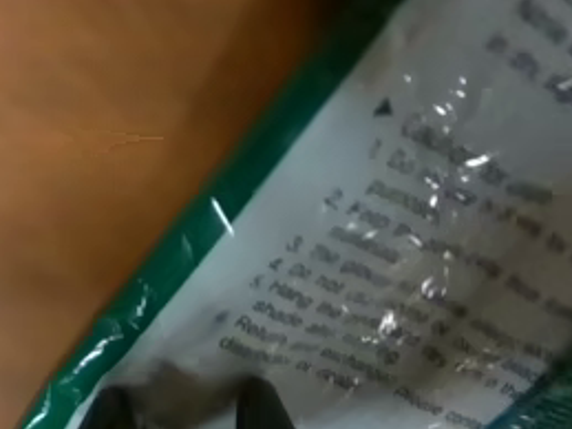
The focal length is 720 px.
### distance from camera to the point at (x=268, y=76)?
7.7 centimetres

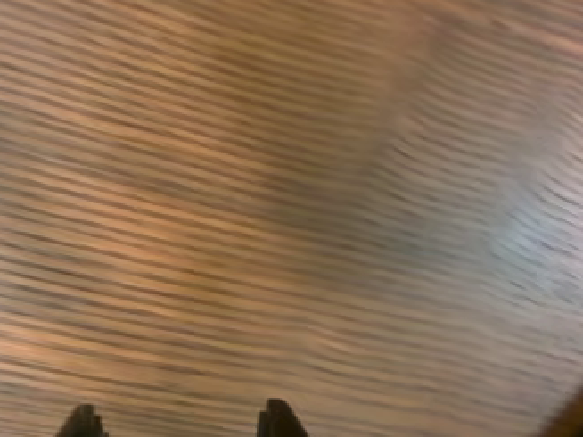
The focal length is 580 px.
### distance from camera to the point at (x=15, y=379)?
12.1 centimetres

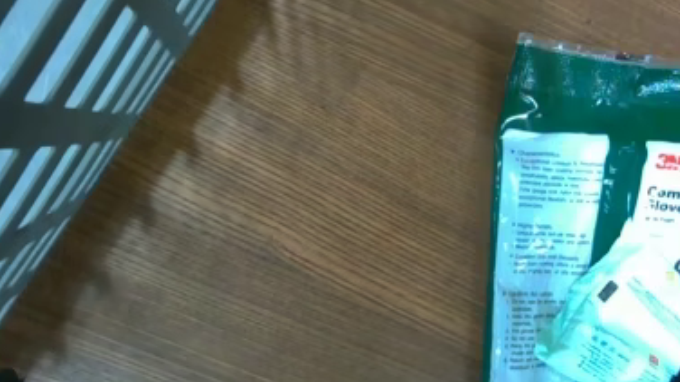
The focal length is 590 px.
### distance from camera to the point at (x=443, y=181)?
29.1 centimetres

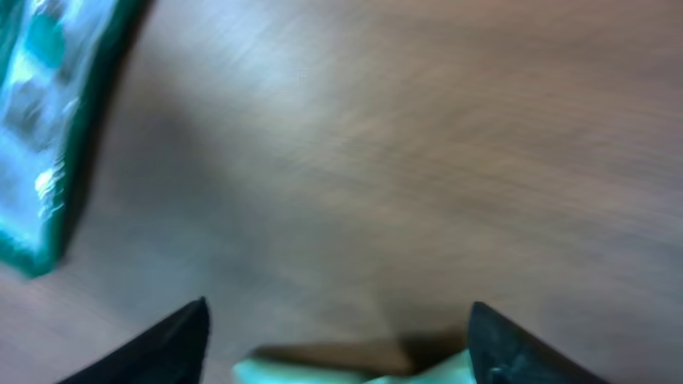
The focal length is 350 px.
### distance from camera to the point at (x=281, y=143)?
15.9 centimetres

